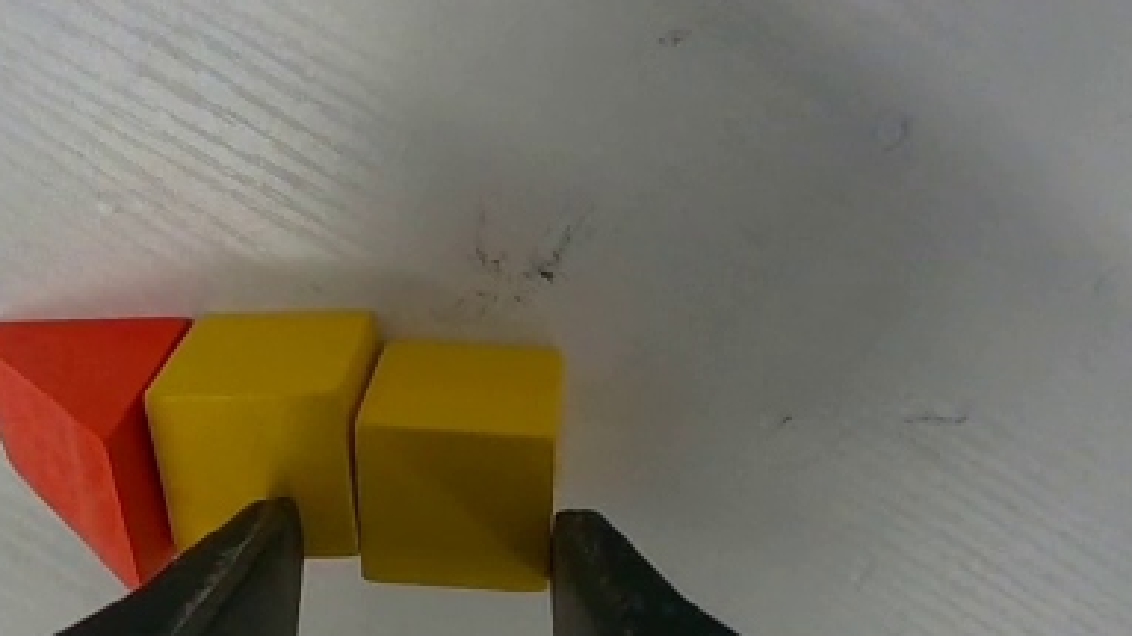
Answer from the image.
**Question:** From the camera's view, to reach the yellow block located at (264, 424), which way must the red wedge travel horizontally?
**Answer:** right

**Question:** Is a gripper opening of 4.7 centimeters wide enough to fit around the yellow cube located at (459, 457)?
**Answer:** yes

**Question:** In the picture, is the yellow block located at (264, 424) further left or further right than the yellow cube located at (459, 457)?
**Answer:** left

